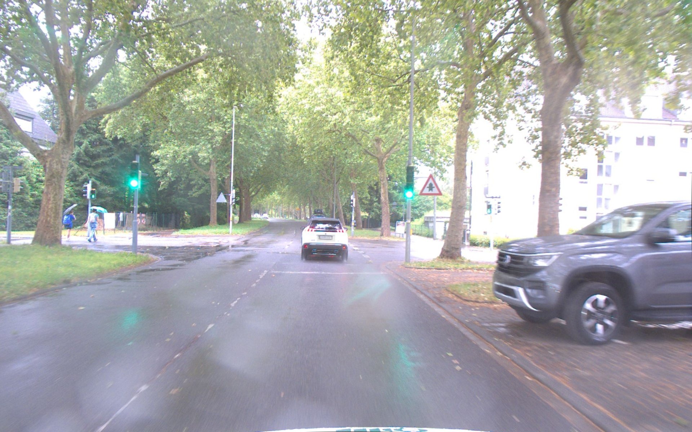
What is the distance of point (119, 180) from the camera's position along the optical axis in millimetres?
54642

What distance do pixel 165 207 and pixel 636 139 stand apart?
46.5m

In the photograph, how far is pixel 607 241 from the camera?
715 cm

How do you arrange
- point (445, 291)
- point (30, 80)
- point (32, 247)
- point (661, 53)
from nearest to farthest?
1. point (661, 53)
2. point (445, 291)
3. point (32, 247)
4. point (30, 80)

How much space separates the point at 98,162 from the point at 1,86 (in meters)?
27.3

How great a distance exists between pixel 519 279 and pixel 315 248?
13.6 metres

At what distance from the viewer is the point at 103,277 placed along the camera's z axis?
14.4 metres

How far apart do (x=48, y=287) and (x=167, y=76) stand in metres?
13.2

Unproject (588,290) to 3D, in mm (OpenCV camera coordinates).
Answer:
(2938, 922, 7208)

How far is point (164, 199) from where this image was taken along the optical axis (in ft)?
204

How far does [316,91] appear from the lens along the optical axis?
37452mm

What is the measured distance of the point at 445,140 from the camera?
135 ft

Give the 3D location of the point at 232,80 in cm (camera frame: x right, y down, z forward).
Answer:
(-477, -505, 2335)

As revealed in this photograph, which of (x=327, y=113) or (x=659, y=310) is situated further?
(x=327, y=113)

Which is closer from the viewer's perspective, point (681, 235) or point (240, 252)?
point (681, 235)

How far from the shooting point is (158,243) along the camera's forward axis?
30.4 metres

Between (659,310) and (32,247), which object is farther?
(32,247)

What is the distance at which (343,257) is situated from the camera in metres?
21.3

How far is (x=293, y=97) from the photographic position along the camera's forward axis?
39.2m

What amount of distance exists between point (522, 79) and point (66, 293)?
17.2 meters

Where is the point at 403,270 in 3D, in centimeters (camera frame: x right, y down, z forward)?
(157, 167, 1767)

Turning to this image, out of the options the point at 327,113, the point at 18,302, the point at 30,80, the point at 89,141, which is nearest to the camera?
the point at 18,302

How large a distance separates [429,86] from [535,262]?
20306 millimetres
